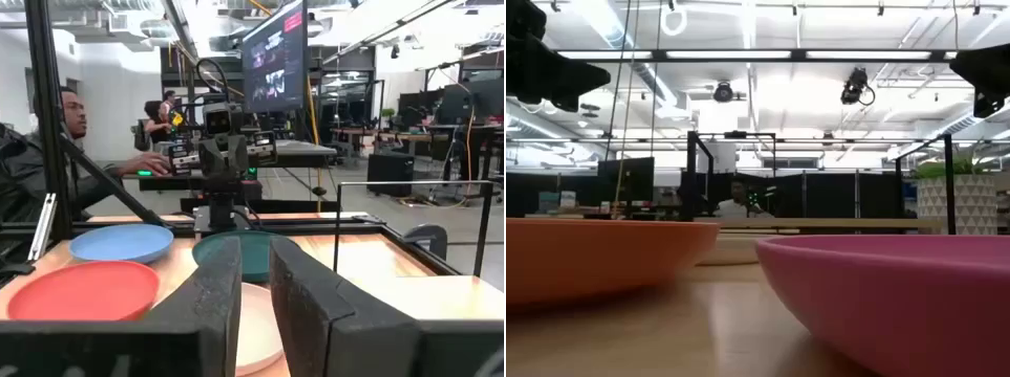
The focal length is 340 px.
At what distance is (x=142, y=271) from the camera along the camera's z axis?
1.725ft

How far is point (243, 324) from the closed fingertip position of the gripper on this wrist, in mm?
372

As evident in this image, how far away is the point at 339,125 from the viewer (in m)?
5.492

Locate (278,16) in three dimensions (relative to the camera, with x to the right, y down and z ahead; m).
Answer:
(0.096, -0.634, 1.269)

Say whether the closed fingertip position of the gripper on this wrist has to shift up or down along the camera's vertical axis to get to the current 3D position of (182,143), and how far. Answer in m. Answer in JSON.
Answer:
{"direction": "up", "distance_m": 0.097}

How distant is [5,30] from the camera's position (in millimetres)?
4377

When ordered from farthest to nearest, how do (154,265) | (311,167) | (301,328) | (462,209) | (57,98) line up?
(462,209) > (311,167) > (57,98) > (154,265) > (301,328)

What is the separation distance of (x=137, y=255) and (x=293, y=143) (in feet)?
3.290

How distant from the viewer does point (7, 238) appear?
70.5 cm

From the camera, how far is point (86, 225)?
779 mm

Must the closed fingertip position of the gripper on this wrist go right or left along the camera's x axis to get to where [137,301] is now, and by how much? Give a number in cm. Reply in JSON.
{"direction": "left", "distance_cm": 16.8}

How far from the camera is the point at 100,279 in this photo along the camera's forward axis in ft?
1.730

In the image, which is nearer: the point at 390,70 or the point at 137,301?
the point at 137,301

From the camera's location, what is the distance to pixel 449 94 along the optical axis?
4431mm

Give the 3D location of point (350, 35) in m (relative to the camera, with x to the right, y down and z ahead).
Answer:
(1.402, -2.200, 5.019)

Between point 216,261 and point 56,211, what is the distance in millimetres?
765

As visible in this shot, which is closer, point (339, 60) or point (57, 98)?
point (57, 98)

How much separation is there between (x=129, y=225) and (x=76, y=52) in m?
5.195

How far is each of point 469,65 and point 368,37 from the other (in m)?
1.516

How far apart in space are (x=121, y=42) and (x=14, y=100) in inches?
67.46

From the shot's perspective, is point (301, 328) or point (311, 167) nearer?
point (301, 328)

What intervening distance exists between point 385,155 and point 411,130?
1.875 ft

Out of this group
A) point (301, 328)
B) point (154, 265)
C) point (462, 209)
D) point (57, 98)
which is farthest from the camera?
point (462, 209)

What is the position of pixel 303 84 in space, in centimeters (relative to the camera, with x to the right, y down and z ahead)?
(17.5, -35.8, 118.6)

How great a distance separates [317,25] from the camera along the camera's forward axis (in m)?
4.940

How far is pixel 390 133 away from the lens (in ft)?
16.517

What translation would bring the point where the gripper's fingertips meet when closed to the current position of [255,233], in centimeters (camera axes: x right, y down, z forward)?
(0.4, 7.4, 60.0)
